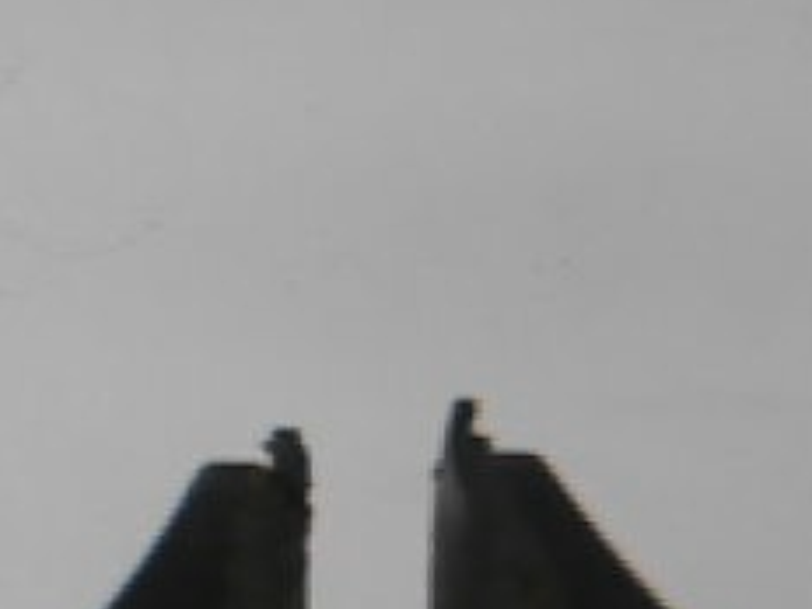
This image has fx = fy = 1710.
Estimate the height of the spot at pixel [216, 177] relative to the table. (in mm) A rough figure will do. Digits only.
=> 0
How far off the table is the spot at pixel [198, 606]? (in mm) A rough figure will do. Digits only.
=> 227
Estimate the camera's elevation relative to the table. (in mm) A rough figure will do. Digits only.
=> 321
